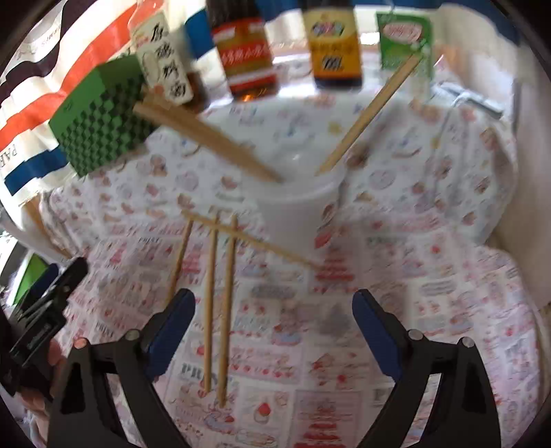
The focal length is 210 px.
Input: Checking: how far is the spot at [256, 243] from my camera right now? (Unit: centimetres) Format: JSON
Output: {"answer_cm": 25.6}
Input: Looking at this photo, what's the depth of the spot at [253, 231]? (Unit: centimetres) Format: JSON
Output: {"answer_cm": 27.2}
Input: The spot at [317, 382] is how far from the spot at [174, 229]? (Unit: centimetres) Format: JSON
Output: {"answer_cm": 28.7}
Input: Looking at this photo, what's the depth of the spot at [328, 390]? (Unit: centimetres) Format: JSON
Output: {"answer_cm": 13.0}
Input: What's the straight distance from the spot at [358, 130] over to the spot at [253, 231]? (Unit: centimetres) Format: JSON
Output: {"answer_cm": 17.8}
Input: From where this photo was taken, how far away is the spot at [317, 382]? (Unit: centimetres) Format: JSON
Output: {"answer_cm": 13.8}
